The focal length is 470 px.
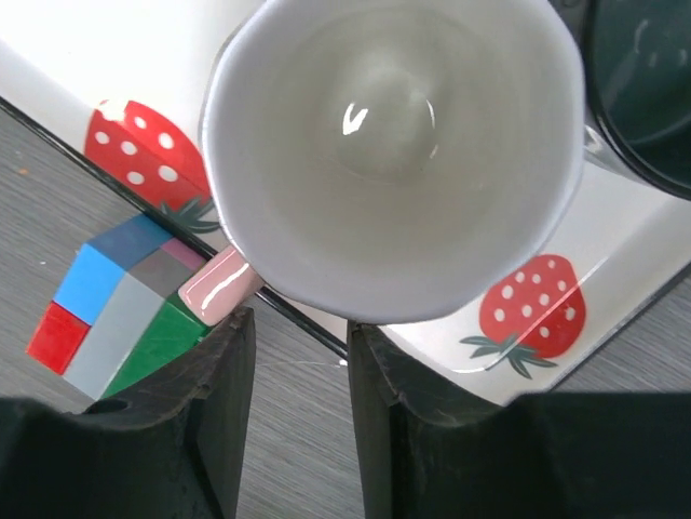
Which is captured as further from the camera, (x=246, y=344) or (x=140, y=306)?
(x=140, y=306)

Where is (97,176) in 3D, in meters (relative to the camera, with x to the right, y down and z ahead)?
(-0.117, -0.039, 0.211)

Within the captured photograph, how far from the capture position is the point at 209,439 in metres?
0.080

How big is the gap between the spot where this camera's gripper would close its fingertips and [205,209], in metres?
0.104

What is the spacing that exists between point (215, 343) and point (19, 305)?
0.712 ft

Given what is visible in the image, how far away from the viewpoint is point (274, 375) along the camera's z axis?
0.848ft

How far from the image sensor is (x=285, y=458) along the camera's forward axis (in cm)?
27.6

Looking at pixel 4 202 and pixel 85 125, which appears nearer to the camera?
pixel 85 125

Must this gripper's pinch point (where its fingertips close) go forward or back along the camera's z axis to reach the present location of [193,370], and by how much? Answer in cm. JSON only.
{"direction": "back", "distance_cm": 5.6}

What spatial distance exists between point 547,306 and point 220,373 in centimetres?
18.2

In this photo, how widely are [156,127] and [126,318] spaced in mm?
94

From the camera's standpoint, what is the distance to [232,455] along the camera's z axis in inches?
4.15

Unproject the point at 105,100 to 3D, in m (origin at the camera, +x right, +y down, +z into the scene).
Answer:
(-0.114, -0.076, 0.214)

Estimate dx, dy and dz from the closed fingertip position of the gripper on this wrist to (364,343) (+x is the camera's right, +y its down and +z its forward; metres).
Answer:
(0.019, 0.000, -0.035)

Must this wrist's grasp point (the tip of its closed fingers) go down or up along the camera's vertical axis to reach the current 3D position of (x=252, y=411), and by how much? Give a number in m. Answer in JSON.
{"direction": "down", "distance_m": 0.068}

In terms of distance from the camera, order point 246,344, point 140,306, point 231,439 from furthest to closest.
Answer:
point 140,306
point 246,344
point 231,439

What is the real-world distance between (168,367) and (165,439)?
0.133 feet

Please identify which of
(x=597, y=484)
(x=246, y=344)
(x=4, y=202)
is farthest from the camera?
(x=4, y=202)

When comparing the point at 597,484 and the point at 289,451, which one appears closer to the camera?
the point at 597,484

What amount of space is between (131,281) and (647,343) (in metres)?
0.240

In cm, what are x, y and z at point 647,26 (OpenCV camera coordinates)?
(11.4, -8.8, 18.6)

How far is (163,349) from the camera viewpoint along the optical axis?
7.30 inches

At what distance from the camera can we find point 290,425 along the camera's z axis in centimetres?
26.8

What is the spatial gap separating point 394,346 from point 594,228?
15.0 centimetres

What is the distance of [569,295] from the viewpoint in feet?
0.740

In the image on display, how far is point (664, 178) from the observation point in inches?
4.88

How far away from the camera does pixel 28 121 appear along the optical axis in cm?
20.5
